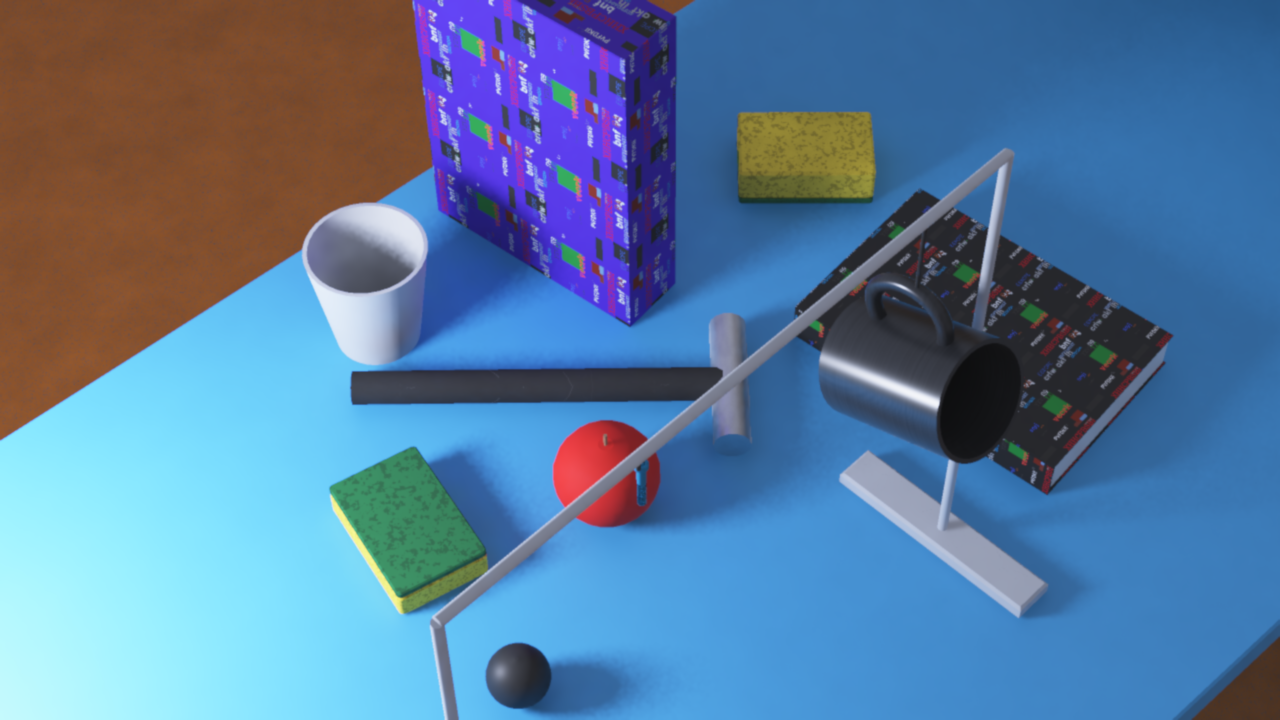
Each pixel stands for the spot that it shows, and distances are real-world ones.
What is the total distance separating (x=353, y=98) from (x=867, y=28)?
39.08 inches

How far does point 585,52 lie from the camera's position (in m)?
1.428

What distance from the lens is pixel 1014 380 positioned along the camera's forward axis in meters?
1.259

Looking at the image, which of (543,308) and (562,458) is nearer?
(562,458)

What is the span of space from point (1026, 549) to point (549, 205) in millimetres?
419

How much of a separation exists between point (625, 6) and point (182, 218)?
121.3cm

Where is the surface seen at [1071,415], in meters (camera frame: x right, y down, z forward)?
(0.302, 0.039, 1.523)

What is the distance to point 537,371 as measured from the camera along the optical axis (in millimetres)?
1562

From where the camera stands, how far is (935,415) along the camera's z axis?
121.3 cm

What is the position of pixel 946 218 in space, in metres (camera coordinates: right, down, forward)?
(0.231, -0.107, 1.640)

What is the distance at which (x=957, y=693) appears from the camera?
142.3cm

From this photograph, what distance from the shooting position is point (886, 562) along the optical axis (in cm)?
148.7

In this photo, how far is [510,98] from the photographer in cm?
152.2

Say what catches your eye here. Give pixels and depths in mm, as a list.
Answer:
- sponge (805, 157): 1677 mm
- box (559, 137): 1514 mm

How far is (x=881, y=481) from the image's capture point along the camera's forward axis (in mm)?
1515

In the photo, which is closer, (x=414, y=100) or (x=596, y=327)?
(x=596, y=327)

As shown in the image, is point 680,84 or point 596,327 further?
point 680,84

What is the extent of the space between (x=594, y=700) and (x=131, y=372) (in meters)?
0.440
